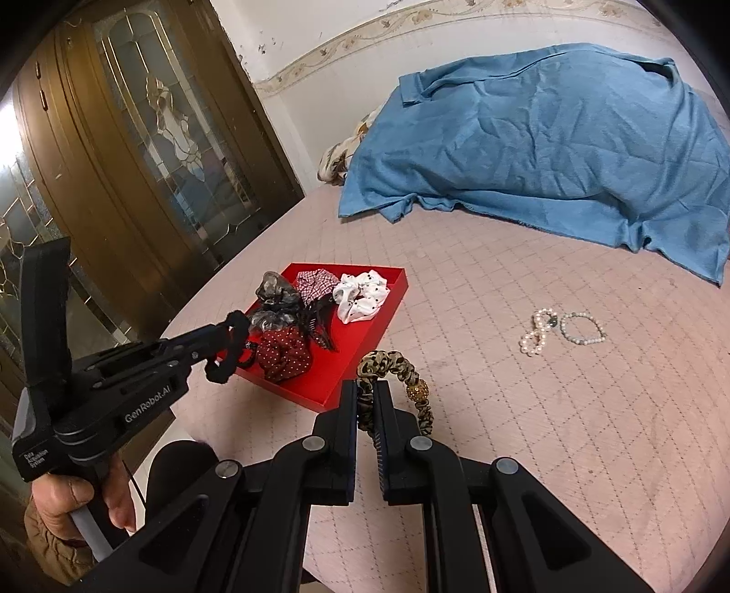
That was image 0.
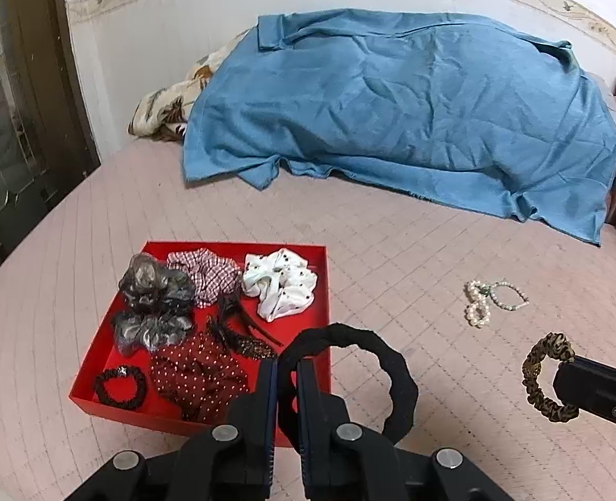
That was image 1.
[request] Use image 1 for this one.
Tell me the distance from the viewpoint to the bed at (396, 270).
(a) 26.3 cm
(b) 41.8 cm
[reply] b
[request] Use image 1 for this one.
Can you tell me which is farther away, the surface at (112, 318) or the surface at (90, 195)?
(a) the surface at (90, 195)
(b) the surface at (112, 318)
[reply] a
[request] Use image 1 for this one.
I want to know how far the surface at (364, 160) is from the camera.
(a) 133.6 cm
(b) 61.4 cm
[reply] b
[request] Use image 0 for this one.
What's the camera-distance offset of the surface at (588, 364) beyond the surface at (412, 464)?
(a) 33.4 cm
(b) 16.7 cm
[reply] b
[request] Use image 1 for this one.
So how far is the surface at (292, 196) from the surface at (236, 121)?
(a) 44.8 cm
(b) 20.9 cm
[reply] b
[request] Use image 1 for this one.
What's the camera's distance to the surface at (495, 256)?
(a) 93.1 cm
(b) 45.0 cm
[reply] b
